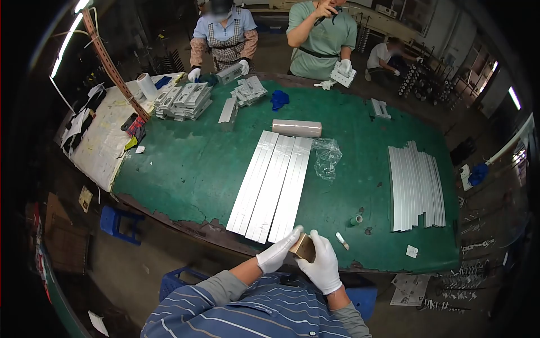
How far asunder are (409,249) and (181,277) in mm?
1436

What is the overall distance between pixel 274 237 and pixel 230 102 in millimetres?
718

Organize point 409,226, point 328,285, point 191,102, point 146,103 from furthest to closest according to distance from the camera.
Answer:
point 146,103 → point 191,102 → point 409,226 → point 328,285

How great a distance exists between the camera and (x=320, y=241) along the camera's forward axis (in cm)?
38.5

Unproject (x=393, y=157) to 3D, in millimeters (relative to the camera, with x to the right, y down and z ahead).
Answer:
(640, -77, 806)

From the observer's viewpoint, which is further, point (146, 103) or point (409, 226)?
point (146, 103)

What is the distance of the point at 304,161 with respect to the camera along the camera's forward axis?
2.473 ft

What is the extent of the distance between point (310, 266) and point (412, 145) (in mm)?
965

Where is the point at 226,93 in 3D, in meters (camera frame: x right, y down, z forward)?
(-0.326, -0.493, 0.976)

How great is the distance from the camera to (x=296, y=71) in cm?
101.0

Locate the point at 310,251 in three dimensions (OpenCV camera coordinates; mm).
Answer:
(82, 204, 402)

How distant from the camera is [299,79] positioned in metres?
1.043

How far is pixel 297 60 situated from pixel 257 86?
33.8 cm

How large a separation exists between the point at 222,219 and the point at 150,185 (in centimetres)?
44.6

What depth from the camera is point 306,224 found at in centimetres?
70.9

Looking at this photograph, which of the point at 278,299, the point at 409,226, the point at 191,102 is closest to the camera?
the point at 278,299

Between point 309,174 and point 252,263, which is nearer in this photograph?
point 252,263

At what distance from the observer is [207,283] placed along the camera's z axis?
12.48 inches

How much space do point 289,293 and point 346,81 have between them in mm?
1054

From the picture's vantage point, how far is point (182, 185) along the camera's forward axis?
0.749m

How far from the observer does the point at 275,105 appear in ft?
3.137

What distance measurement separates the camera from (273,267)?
0.387m

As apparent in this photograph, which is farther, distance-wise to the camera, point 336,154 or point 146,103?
point 146,103
